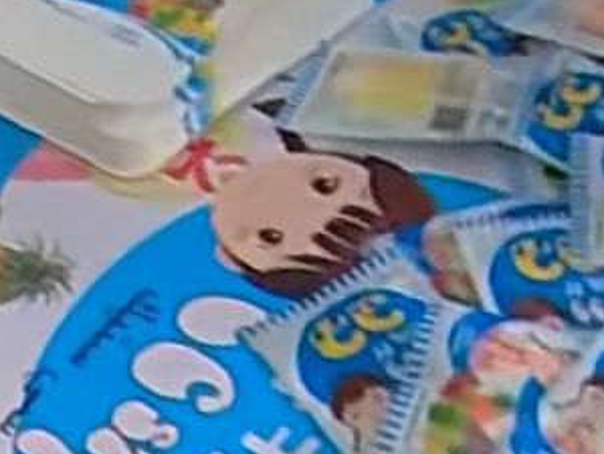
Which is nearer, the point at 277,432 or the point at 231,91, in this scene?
the point at 277,432

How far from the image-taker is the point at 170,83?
0.519 m

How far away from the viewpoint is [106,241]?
1.611 ft

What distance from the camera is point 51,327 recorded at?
1.523 ft

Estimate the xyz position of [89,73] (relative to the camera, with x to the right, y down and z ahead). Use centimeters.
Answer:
(-8.5, -6.1, 51.5)

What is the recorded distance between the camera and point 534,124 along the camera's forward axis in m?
0.531

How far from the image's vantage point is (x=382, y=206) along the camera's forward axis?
1.668ft

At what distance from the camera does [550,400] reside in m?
0.411

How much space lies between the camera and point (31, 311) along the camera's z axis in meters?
0.468

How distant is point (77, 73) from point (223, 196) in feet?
0.253

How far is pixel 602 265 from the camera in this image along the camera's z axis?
1.534ft

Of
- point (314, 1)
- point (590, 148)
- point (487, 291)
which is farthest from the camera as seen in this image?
point (314, 1)

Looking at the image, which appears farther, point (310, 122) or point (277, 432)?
point (310, 122)

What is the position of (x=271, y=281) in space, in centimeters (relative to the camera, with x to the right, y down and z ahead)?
(-1.1, 2.1, 48.1)

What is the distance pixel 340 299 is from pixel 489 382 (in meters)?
0.070

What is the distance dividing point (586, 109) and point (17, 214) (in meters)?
0.234

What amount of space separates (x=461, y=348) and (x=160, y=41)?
18.8cm

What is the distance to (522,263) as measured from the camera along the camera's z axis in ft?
1.531

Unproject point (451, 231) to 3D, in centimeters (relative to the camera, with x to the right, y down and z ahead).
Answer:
(5.6, 0.2, 48.2)

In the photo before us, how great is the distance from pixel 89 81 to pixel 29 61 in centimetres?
3.5

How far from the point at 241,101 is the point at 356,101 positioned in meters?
0.050

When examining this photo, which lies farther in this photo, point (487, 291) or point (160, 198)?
point (160, 198)

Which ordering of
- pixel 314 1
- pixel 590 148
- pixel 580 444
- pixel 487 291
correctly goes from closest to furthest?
pixel 580 444 → pixel 487 291 → pixel 590 148 → pixel 314 1
